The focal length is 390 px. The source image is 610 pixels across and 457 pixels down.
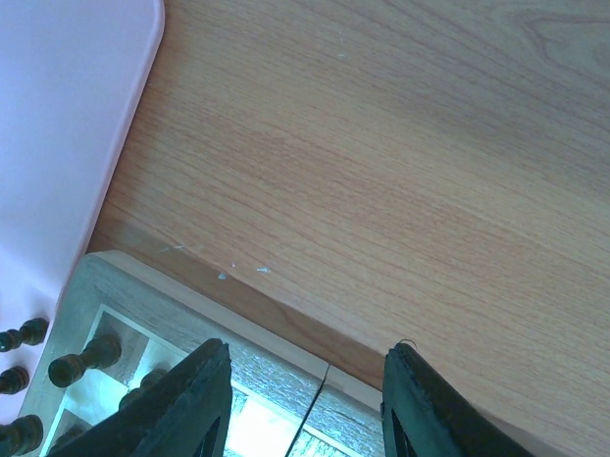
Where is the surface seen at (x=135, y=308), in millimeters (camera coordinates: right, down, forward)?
(-88, 41, 198)

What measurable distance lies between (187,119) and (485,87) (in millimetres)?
156

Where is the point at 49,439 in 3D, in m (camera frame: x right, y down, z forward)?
(-0.142, 0.118, 0.213)

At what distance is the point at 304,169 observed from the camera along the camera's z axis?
0.665 feet

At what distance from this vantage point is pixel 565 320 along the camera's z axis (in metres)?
0.18

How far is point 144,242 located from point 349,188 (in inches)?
4.81

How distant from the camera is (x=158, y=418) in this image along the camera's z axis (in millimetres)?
56

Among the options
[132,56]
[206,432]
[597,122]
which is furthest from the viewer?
[132,56]

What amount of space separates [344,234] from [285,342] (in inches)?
2.57

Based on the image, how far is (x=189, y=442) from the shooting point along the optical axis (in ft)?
0.23

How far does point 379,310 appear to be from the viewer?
0.652 ft

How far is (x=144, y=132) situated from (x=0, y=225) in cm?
11.4

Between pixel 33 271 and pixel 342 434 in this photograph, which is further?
pixel 33 271

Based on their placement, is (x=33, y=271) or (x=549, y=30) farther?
(x=33, y=271)

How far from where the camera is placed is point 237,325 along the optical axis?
20.0 centimetres

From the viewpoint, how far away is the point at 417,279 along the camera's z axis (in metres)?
0.19

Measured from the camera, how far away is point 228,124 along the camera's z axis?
21.0 centimetres

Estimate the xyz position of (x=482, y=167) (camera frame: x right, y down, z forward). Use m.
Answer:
(0.087, -0.030, 0.185)

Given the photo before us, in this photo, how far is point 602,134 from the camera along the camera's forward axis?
175mm

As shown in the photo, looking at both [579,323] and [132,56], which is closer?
[579,323]

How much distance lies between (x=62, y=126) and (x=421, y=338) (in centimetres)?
23.8

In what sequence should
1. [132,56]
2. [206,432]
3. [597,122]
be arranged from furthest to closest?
[132,56] → [597,122] → [206,432]

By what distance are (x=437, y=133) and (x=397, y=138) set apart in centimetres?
2.0
